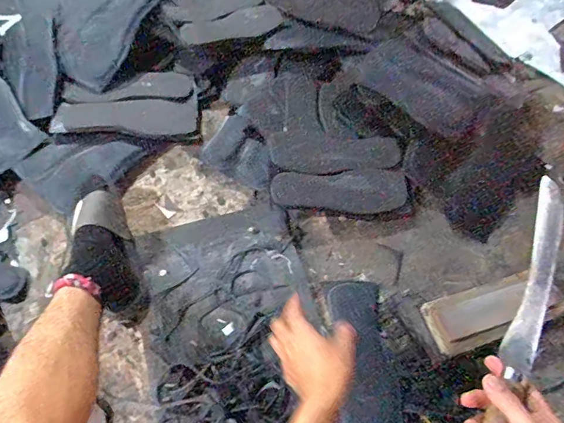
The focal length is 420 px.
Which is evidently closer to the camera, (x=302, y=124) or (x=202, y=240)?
(x=202, y=240)

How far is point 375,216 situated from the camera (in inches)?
31.39

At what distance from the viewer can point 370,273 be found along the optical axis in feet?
2.47

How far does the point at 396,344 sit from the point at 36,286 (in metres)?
0.61

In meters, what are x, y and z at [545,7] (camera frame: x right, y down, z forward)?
(0.746, -0.574, 1.262)

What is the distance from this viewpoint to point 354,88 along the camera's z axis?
874 mm

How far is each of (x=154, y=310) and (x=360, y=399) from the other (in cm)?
35.7

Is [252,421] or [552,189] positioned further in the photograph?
[252,421]

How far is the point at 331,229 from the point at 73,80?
2.033 feet

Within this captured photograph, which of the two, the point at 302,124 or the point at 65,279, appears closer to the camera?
the point at 65,279

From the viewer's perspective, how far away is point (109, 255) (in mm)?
689

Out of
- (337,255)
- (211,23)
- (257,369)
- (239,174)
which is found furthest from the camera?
(211,23)

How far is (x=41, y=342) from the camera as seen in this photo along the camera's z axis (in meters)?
0.46

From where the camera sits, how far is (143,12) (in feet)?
3.06

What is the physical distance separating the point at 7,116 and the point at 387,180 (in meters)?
0.77

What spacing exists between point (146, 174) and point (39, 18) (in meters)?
0.45

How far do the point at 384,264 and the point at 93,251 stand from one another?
19.64 inches

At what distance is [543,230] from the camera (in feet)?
1.44

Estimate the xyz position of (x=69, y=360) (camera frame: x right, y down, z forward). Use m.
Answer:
(-0.236, 0.166, 0.452)

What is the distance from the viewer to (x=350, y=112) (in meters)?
0.87

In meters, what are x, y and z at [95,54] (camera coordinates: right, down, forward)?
(-0.402, -0.334, 0.909)

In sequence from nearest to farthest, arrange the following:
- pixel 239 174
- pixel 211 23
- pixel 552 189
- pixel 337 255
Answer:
pixel 552 189, pixel 337 255, pixel 239 174, pixel 211 23

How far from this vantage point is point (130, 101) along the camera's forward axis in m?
0.90
